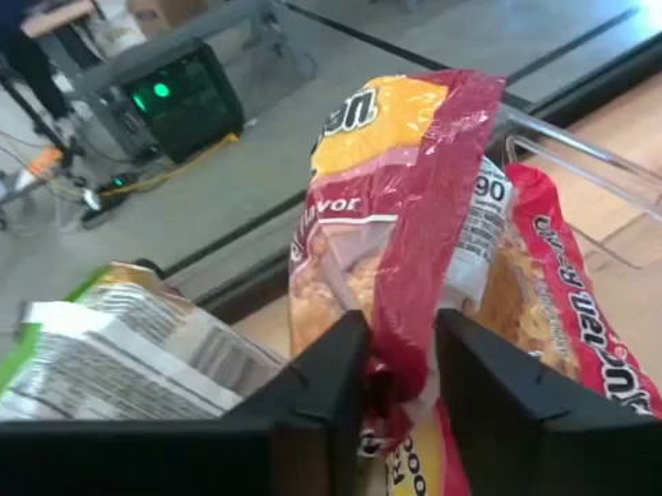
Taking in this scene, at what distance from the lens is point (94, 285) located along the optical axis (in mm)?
174

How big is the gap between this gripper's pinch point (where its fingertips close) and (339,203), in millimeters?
37

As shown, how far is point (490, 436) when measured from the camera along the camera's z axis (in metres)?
0.07

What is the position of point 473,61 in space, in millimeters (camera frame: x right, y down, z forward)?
(764, -995, 2328)

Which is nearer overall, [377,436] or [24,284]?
[377,436]

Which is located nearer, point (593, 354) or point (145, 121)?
point (593, 354)

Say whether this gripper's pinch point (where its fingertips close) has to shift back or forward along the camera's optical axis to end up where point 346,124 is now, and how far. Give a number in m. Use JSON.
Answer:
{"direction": "forward", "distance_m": 0.029}

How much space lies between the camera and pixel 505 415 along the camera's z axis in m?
0.06

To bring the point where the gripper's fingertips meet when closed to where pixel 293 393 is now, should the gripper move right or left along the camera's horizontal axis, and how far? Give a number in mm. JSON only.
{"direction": "left", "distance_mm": 24}

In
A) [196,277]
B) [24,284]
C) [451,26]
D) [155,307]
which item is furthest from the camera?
[451,26]

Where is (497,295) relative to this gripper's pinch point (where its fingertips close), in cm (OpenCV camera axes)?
(3.1, -0.6, 2.0)

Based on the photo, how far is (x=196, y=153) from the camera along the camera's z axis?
8.875 ft

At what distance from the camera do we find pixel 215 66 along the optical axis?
8.375 feet

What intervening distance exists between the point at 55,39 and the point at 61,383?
10.330 ft

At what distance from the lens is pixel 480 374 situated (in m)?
0.07

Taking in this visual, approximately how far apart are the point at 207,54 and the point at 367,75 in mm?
910

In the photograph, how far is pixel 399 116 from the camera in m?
0.12

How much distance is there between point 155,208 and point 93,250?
36.3 centimetres

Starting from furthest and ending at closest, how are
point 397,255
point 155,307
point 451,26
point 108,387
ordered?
point 451,26 > point 155,307 > point 108,387 > point 397,255

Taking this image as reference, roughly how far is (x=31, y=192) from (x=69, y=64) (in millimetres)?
884

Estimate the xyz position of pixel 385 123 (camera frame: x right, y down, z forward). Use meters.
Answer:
(0.016, -0.035, 0.125)

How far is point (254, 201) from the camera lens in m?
2.12

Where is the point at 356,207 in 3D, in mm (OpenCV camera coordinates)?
(7, -10, 114)

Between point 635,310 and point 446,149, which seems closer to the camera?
point 446,149

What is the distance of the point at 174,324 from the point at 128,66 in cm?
266.4

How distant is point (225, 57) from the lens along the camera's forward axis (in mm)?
3296

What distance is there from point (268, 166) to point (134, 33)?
158.1 centimetres
